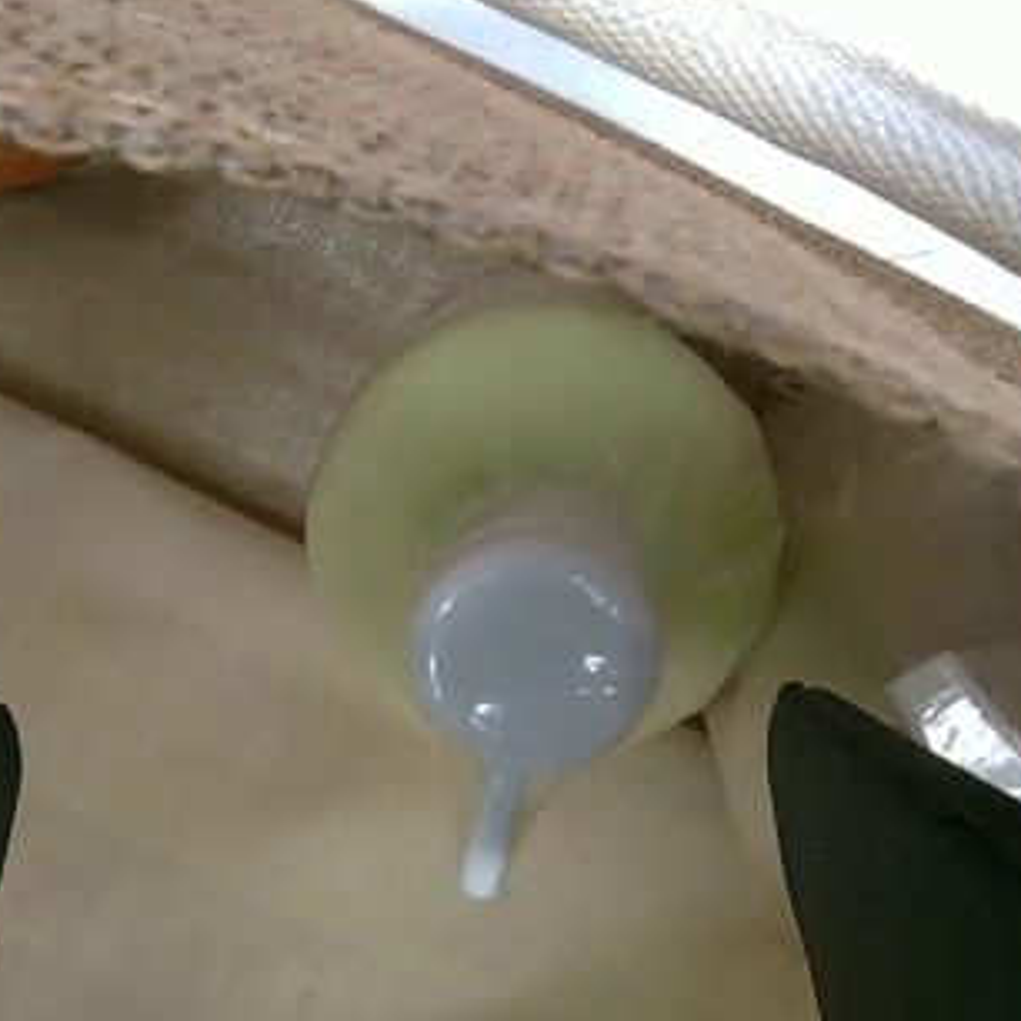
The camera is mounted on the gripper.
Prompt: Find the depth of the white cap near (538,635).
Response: Roughly 158 millimeters.

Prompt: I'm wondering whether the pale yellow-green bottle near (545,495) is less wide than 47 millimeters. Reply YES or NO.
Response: NO.

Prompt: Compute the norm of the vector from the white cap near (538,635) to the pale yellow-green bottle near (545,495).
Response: Roughly 28 millimeters.

